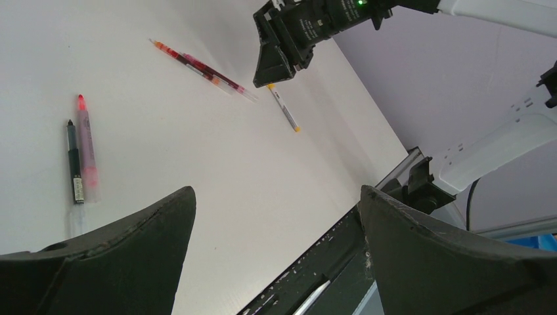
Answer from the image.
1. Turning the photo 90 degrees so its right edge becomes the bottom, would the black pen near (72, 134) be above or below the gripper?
above
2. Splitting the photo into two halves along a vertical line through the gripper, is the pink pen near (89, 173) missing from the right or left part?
right
